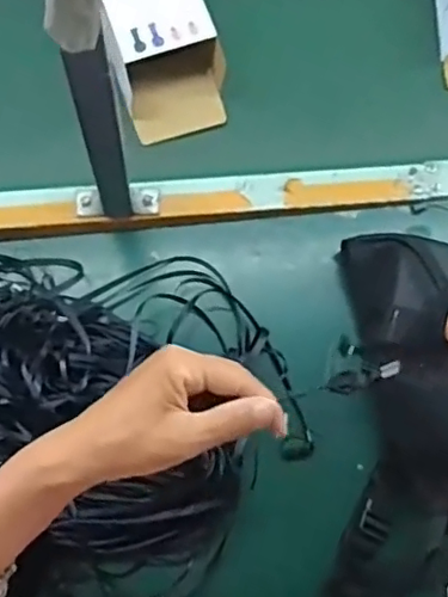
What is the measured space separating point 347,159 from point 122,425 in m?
0.468

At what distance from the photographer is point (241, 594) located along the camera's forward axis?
1.965 ft

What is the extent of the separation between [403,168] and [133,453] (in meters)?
0.484

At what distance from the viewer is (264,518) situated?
616mm

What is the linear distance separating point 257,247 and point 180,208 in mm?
88

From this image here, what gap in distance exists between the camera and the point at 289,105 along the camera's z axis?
75.0 cm

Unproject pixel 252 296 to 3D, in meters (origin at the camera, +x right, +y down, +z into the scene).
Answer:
(0.028, -0.001, 0.675)

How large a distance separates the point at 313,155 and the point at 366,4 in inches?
7.94

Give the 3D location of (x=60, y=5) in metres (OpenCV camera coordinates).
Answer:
(-0.091, -0.163, 0.382)

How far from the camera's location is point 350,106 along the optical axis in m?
0.759

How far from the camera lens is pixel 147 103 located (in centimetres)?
70.4

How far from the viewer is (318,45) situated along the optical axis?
774 millimetres

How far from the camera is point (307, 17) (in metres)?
0.778

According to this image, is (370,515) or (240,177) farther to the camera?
(240,177)

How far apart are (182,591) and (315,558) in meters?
0.124

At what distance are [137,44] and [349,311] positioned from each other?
33.7 cm

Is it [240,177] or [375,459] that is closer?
[375,459]

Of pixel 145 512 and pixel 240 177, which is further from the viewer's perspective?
pixel 240 177

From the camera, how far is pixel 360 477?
0.628 meters

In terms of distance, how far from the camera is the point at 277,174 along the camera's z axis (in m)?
0.710

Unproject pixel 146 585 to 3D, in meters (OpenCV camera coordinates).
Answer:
(-0.069, 0.253, 0.592)
